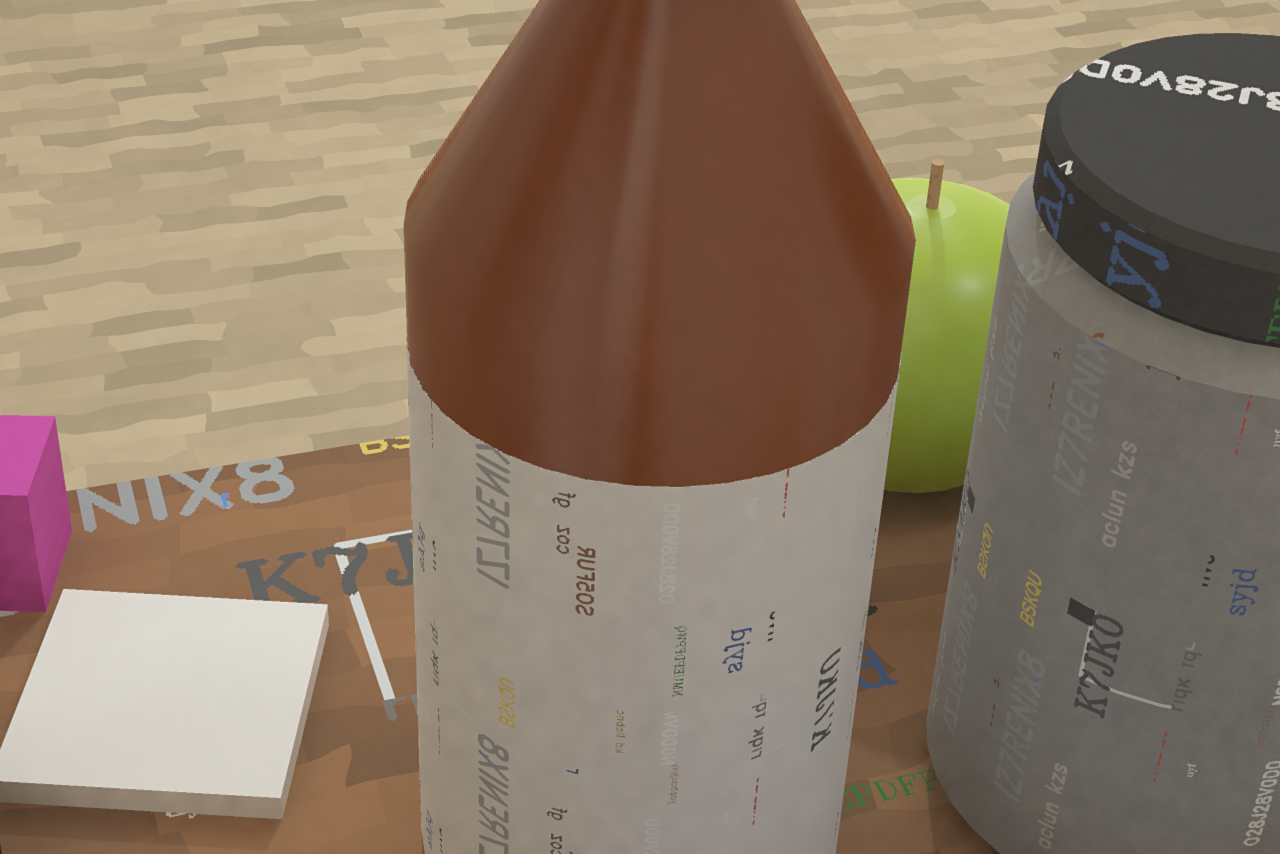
### How much distance separates the camera from the tile near (165,704)?
a. 15.7 inches b. 9.4 inches c. 5.7 inches
a. 15.7 inches

### Determine whether the spot at pixel (531,350) is positioned farther from the camera than the spot at pixel (275,117).
a. Yes b. No
b. No

### What depth would a depth sensor at the camera report for the spot at pixel (614,538)?
a. 30.3 inches b. 6.9 inches c. 18.5 inches d. 11.3 inches
d. 11.3 inches

### From this vantage point, how far off is the spot at pixel (1010,399)?
a. 21.4 inches b. 13.2 inches c. 8.2 inches
b. 13.2 inches

### What's the camera depth reading for the spot at pixel (91,378)?
a. 74.7 inches b. 46.4 inches
a. 74.7 inches

### At what distance from the camera does the spot at pixel (1235,102) appear?
a. 5.9 inches b. 13.0 inches c. 28.5 inches
b. 13.0 inches

